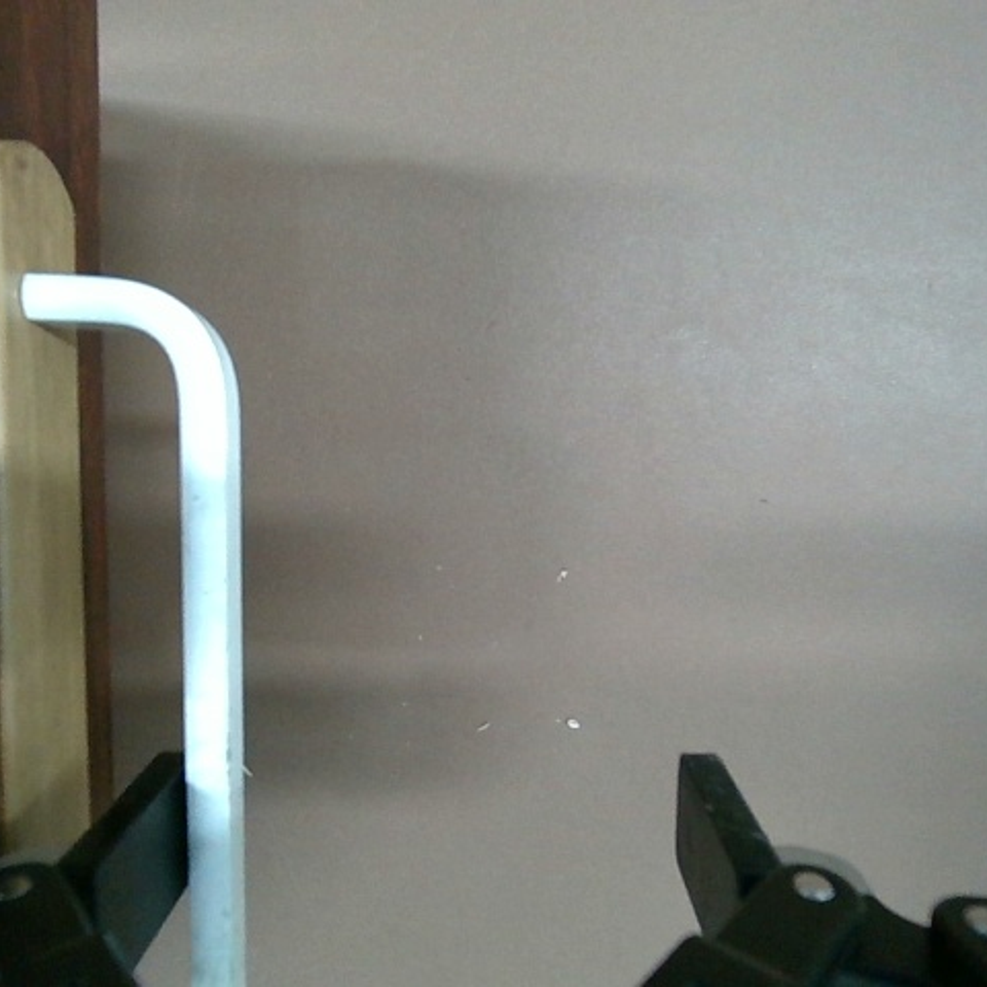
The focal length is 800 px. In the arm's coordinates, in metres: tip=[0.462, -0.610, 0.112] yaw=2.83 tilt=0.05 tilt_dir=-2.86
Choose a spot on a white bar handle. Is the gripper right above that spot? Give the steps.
White bar handle: pixel (105, 303)
Spot straight below the gripper: (450, 659)
Error right in the picture ≈ -0.051 m
Error up in the picture ≈ 0.097 m
Picture right, in the arm's axes = (cos(yaw), sin(yaw)) = (cos(2.83), sin(2.83)) = (-0.952, 0.307)
Picture up, in the arm's axes = (-sin(yaw), cos(yaw)) = (-0.307, -0.952)
Move = error right × picture right + error up × picture up = -0.051 × (-0.952, 0.307) + 0.097 × (-0.307, -0.952) = (0.019, -0.108) m
Goal = tip + move = (0.462, -0.610) + (0.019, -0.108) = (0.481, -0.718) m
Distance to move = √(0.019² + (-0.108)²) = 0.110 m
Lined up (within 0.02 m)? 0.110 ≥ 0.02, so no
